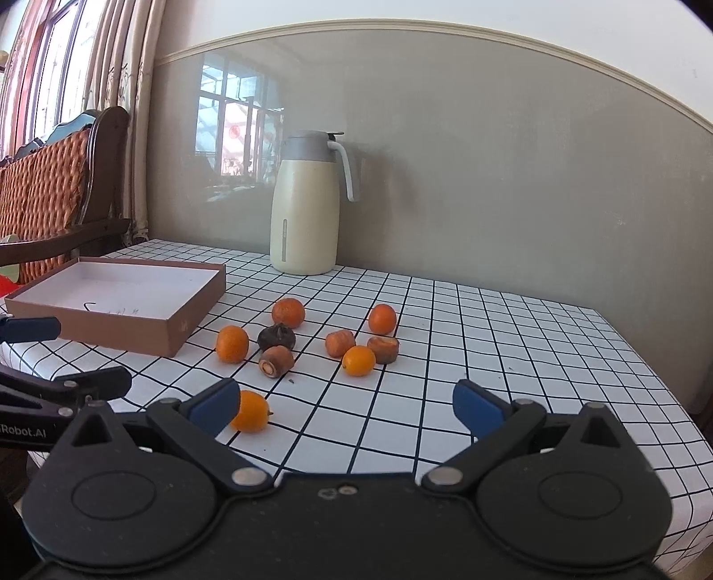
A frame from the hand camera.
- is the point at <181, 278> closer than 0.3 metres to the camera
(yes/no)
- No
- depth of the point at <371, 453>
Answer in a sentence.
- The point at <371, 453> has a depth from the camera of 0.242 metres.
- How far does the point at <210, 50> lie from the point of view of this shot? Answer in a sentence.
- In this image, the depth of the point at <210, 50> is roughly 0.641 metres.
